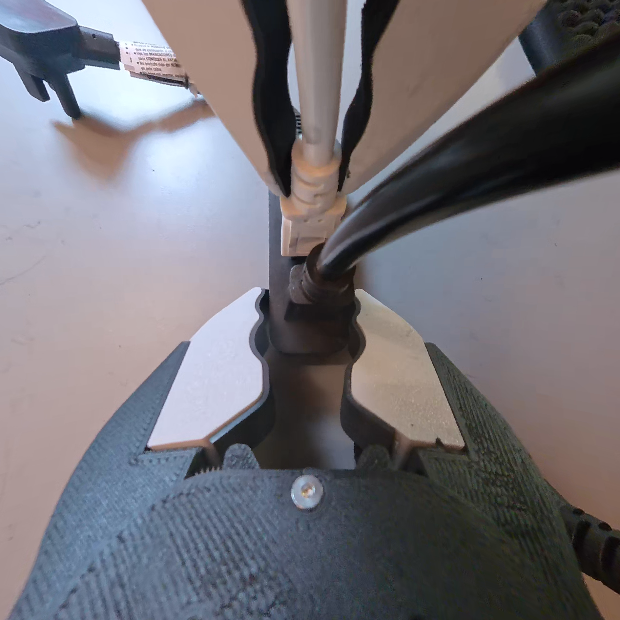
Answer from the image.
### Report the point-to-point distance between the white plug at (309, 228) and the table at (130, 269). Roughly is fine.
11 centimeters

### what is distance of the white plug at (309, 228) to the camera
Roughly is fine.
10 centimeters

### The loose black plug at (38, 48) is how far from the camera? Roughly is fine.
12 centimeters

